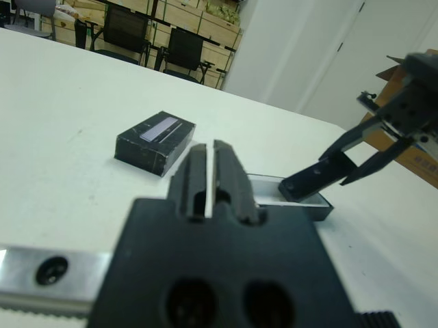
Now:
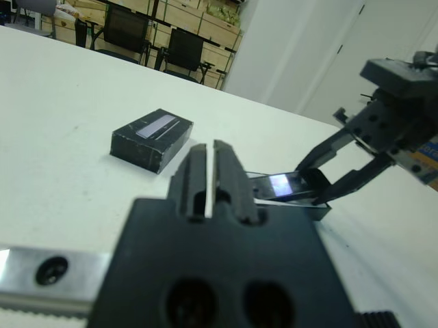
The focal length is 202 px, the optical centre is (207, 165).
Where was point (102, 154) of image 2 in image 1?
[107, 158]
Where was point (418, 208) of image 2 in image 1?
[419, 207]
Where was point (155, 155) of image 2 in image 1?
[159, 158]
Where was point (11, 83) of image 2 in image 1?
[13, 86]
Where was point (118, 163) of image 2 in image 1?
[123, 167]
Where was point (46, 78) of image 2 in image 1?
[49, 81]
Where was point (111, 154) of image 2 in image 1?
[115, 157]
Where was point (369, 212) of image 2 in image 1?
[371, 212]
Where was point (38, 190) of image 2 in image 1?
[45, 195]
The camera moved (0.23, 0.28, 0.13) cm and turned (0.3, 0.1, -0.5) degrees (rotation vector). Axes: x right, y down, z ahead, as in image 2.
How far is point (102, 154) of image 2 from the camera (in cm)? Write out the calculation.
Same point in image 1: (107, 158)
Lens distortion: small
Without the rotation = (107, 158) rotated by (-0.3, -0.1, 0.5) degrees = (107, 158)
Parallax in x = 107 - 102 = 5 px, too small to triangulate
Depth: about 15.4 cm
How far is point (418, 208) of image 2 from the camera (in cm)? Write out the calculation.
Same point in image 1: (419, 207)
Lens distortion: too large to triangulate
Depth: about 29.7 cm
